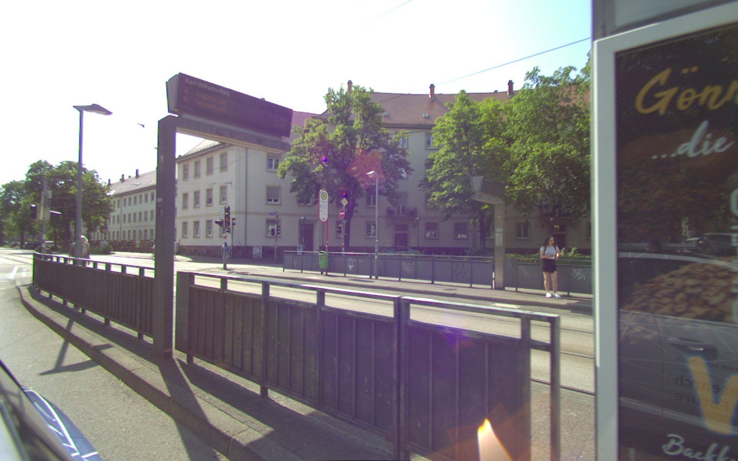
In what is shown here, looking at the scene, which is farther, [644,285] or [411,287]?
[411,287]

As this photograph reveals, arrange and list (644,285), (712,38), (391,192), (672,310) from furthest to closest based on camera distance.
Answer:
(391,192), (644,285), (672,310), (712,38)

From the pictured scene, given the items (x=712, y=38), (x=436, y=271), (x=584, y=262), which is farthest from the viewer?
(x=436, y=271)

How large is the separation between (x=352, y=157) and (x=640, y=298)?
25.2 metres

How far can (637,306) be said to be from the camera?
25.6 feet

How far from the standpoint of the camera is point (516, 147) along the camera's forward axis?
27.3 m

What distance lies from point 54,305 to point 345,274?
32.9ft

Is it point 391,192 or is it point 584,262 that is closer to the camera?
point 584,262

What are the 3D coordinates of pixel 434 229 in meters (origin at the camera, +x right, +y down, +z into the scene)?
(7.29, 0.00, 39.37)

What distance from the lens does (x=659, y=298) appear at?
28.9 feet

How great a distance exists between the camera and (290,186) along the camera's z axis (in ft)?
120

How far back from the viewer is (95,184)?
50215 millimetres

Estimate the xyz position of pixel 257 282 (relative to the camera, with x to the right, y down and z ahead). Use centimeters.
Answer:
(-387, 190, 1406)

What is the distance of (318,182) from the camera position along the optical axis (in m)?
31.9

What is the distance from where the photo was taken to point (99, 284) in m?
6.17

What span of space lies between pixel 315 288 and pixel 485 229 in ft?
87.6

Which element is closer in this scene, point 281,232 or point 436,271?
point 436,271

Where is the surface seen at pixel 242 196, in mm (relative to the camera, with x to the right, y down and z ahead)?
(-10890, -2817, 34477)

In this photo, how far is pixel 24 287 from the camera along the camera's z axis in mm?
11025

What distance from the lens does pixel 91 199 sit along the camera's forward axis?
50.0 metres

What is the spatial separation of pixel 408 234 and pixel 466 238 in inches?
235

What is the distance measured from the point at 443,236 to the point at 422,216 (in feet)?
9.71

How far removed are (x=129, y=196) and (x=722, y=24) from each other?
8165 cm
